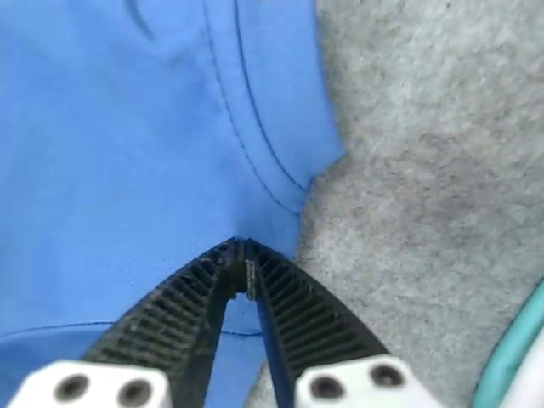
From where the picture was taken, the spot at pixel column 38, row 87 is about 119 millimetres away.
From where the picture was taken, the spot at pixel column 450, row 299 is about 144 millimetres away.
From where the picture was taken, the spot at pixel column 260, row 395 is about 169 millimetres away.
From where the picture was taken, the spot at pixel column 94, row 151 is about 128 millimetres away.
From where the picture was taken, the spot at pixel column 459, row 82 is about 114 millimetres away.
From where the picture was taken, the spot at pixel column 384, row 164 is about 125 millimetres away.
